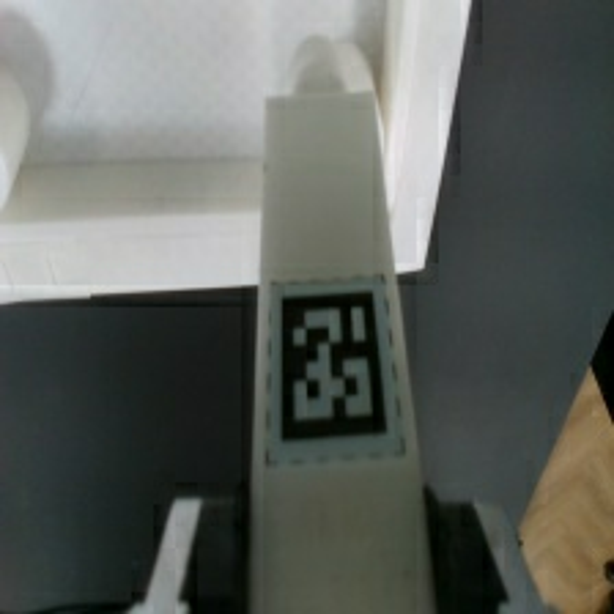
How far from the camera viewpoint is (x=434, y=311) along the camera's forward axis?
28.6 centimetres

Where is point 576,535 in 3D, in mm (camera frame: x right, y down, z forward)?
(1188, 588, 1940)

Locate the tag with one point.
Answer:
(333, 365)

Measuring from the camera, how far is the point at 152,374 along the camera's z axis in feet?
0.948

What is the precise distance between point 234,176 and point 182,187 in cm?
2.6

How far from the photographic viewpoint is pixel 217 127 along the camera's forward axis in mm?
216

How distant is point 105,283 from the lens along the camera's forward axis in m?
0.216

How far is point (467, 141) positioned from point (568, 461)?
175.9cm

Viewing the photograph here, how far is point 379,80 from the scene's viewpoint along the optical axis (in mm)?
209

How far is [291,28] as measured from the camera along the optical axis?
0.653ft

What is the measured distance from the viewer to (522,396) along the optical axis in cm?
33.3

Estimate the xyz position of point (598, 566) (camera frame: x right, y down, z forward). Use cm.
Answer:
(139.5, 72.1, 209.9)

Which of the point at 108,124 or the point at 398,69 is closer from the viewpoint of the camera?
the point at 398,69

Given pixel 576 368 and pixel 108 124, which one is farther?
pixel 576 368

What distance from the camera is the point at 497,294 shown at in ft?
0.935

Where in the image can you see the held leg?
[335, 248]

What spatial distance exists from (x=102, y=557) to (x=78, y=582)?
0.124 ft

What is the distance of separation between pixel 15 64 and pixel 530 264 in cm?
28.8

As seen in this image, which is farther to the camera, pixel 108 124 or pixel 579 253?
pixel 579 253
